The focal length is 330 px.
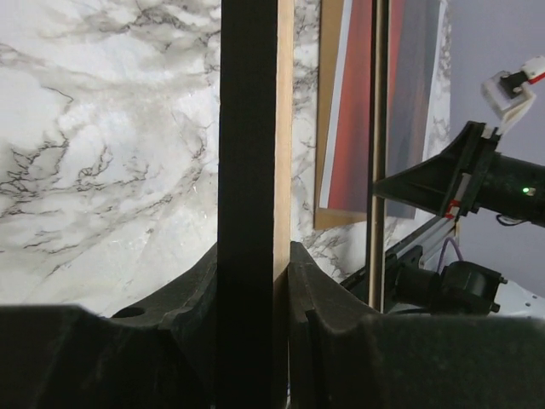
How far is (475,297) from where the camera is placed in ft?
1.507

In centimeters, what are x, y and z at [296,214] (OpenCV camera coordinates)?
(2.5, 0.6, 37.9)

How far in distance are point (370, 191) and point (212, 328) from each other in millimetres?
337

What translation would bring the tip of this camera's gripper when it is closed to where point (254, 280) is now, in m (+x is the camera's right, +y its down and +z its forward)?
(0.000, 0.004, -0.045)

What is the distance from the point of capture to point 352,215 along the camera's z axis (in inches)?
17.97

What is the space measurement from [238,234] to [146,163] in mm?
175

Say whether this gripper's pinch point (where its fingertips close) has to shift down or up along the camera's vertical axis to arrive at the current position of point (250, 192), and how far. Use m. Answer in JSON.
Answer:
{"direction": "up", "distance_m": 0.024}

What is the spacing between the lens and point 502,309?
0.446m

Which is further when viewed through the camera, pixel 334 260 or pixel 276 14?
pixel 334 260

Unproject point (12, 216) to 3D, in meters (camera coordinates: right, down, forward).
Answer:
(-0.157, 0.004, 0.198)

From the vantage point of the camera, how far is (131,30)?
0.769ft

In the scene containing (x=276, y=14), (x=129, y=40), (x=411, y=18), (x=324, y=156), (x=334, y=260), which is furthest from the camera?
(x=411, y=18)

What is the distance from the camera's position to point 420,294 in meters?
0.528

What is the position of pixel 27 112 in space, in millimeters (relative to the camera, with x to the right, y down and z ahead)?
(-148, -57, 198)

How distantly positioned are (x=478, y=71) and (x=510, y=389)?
2.581 feet

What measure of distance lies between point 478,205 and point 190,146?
0.946 ft

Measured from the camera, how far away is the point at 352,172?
443 millimetres

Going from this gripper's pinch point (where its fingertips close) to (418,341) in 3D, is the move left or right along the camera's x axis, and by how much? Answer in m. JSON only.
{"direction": "right", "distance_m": 0.020}

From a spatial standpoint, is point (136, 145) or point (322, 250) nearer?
point (136, 145)

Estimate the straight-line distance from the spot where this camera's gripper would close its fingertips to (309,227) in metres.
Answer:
0.253

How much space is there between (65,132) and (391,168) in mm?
442

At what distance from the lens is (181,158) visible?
27.2 cm

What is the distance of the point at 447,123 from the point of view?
2.240ft

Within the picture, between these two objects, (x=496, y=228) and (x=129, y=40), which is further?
(x=496, y=228)

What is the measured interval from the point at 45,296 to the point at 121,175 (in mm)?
93

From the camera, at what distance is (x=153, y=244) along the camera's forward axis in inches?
10.33

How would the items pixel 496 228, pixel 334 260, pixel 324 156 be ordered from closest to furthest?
pixel 324 156 → pixel 334 260 → pixel 496 228
